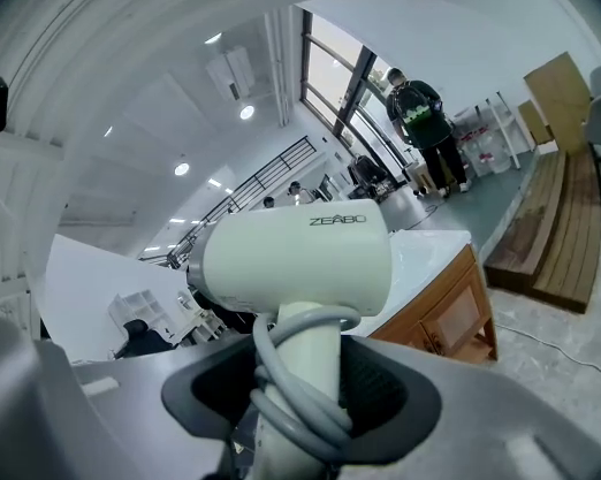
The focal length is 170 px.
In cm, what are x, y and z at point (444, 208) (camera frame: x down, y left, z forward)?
(-37.3, -165.0, 164.3)

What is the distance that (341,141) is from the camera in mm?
5201

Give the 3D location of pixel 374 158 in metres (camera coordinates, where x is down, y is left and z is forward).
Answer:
(-2.280, -2.049, 4.379)

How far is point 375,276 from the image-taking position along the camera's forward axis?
0.086m

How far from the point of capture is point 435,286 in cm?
41.0

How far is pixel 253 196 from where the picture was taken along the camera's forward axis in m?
6.506

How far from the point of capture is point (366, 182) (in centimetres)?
459.3

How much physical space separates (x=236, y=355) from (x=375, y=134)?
4892mm

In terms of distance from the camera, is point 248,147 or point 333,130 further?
point 248,147

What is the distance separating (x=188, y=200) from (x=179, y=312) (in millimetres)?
5354

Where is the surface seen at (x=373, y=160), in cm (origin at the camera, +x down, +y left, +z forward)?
(-225.6, -205.4, 447.9)

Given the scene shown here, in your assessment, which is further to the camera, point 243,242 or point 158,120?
point 158,120

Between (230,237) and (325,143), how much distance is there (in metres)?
6.522

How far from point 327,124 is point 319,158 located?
4.424ft

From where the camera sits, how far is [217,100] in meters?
4.330

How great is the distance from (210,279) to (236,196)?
7.109m

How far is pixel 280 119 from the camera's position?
6.005 m

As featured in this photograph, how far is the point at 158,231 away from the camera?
685.7 cm

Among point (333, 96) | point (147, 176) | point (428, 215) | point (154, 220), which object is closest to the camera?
point (428, 215)

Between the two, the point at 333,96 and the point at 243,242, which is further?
the point at 333,96

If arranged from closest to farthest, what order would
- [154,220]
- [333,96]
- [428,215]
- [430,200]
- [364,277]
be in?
[364,277]
[428,215]
[430,200]
[333,96]
[154,220]

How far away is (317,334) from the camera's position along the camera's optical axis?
0.083 meters

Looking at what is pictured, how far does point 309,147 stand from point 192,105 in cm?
432.9
